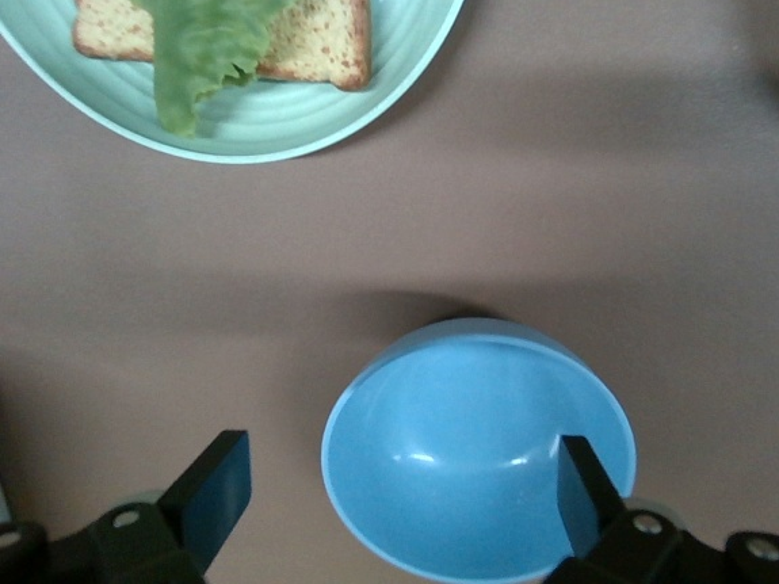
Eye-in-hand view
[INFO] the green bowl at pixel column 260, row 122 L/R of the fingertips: Left
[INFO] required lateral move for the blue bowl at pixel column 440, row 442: Right
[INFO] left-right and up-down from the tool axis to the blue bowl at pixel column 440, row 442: 0.5 inches right / 1.7 inches down
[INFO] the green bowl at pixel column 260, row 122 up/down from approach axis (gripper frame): 4.6 inches up
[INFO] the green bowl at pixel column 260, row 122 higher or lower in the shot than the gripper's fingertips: Higher
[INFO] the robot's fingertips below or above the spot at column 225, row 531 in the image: Above
